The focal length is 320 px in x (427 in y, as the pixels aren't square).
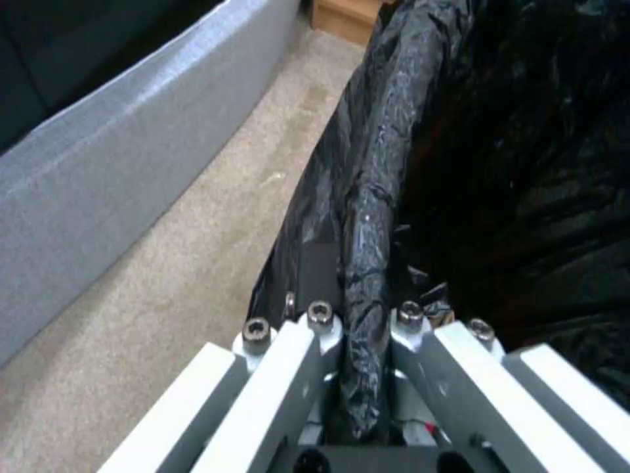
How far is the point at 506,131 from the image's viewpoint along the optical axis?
0.629 ft

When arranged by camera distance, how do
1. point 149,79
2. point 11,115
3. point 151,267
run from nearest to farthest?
point 11,115 < point 149,79 < point 151,267

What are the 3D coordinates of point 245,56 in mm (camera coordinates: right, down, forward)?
(-127, -245, 579)

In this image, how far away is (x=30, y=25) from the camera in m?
0.299

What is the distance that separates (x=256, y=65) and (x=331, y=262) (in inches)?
23.44

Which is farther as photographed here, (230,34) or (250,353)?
(230,34)

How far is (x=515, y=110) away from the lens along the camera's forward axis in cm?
18.3

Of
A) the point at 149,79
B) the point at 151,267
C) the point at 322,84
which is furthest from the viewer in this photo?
the point at 322,84

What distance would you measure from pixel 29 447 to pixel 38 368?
7.2 cm

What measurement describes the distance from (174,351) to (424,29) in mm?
433

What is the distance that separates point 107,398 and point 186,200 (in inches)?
10.25

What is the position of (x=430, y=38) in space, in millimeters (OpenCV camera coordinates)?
(41, -53, 114)

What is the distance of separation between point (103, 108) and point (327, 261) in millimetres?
404

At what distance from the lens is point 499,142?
197mm

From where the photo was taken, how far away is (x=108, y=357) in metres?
0.421

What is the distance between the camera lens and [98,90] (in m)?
0.392

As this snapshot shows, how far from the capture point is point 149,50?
0.436m

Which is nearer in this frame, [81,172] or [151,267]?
[81,172]

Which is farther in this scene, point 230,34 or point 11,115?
point 230,34

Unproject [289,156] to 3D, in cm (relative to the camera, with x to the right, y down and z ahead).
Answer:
(-5.3, -11.9, 64.2)

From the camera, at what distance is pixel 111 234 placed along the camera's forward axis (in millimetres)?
456

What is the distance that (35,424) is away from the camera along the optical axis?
37.4 cm

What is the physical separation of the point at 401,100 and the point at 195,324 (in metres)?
0.423
